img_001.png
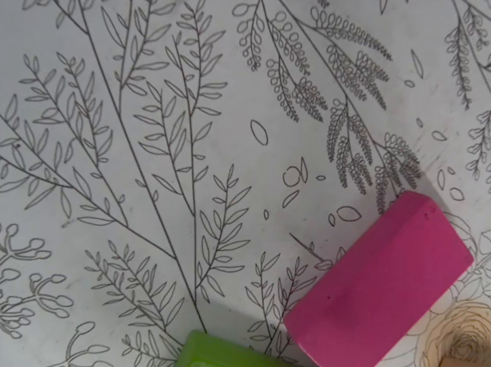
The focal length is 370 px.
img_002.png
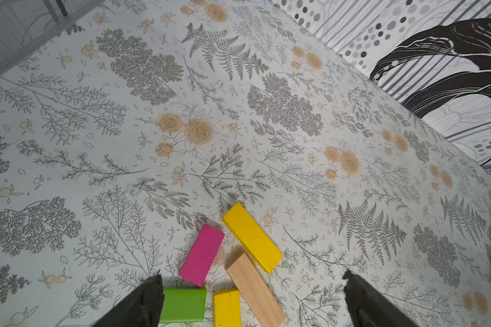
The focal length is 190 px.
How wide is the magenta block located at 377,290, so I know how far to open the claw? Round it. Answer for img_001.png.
3 centimeters
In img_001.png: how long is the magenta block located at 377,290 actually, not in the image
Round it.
6 centimeters
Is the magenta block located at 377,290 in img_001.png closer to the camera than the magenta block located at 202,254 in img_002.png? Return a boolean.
True
